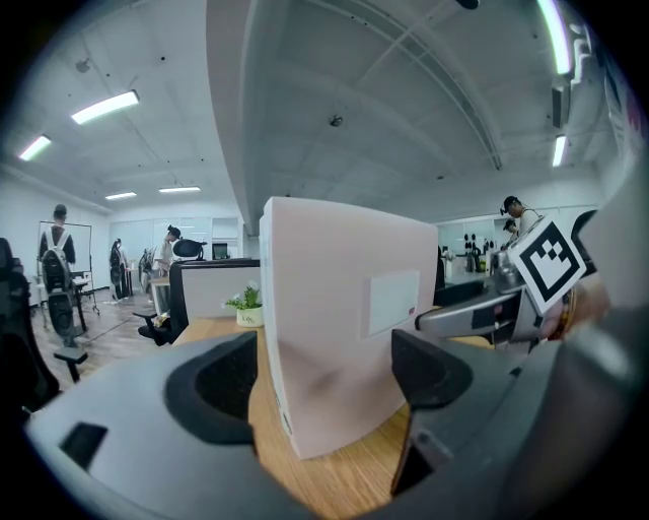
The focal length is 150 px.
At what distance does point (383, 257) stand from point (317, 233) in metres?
0.070

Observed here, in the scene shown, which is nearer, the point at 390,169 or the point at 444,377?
the point at 444,377

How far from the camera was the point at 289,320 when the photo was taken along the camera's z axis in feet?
0.334

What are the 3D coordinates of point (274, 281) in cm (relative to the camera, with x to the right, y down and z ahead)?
(-3.4, 1.6, 9.7)

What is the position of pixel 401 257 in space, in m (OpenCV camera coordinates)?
(0.080, 0.000, 0.152)

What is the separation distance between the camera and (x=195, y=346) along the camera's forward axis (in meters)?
0.047

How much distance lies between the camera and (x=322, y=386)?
116 mm

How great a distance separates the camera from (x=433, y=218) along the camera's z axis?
451.4 cm

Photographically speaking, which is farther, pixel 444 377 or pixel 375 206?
pixel 375 206

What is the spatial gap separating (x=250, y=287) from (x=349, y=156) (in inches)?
156.51

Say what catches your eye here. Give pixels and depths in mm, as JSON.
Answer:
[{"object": "pink box", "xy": [345, 315], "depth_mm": 121}]

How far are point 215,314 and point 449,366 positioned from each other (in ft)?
2.718

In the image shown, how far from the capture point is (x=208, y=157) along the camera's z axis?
2852 mm

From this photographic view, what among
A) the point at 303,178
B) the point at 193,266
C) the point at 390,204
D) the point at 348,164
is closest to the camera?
the point at 193,266

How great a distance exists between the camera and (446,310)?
128mm

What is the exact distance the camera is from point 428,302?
194 mm

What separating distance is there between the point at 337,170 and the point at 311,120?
1768mm

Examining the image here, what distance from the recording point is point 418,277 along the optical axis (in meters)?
0.173
